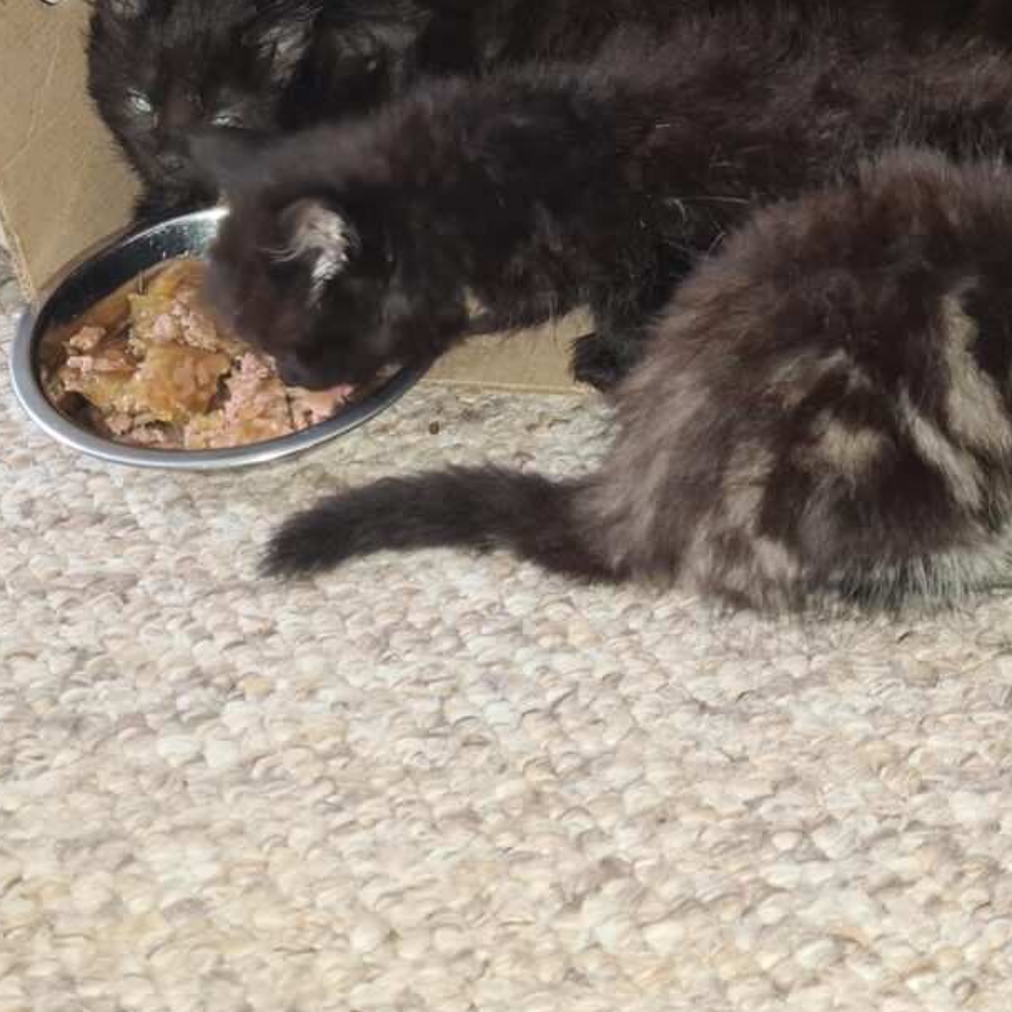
**The wet cat food near (172, 372) is how far from the camera, in cm? Answer in JSON.**
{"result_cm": 81.5}

**what is distance of the stainless steel food bowl to the camera
Report lengths in cm. Answer in JSON.**
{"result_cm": 85.0}

**depth of pixel (292, 796)
Report lengths in cm. Answer in JSON.**
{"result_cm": 68.1}

**Quick one: depth of pixel (828, 828), in cm? Answer in JSON.**
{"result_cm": 66.9}

**What's the straight distance from the stainless steel food bowl near (97, 288) over to pixel (383, 688), in cm? Answer in JSON.**
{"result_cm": 21.2}

**In this picture, how far from the camera is pixel (876, 372), in cm? Answer in JSON.**
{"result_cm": 69.7}

**depth of pixel (383, 688)
Report lengths in cm. Answer in JSON.**
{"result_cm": 71.0}

**Give me the direct distance from pixel (292, 796) to the wet cat food near (172, 372). Report lengths in cm. Answer in JSON.**
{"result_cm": 18.2}

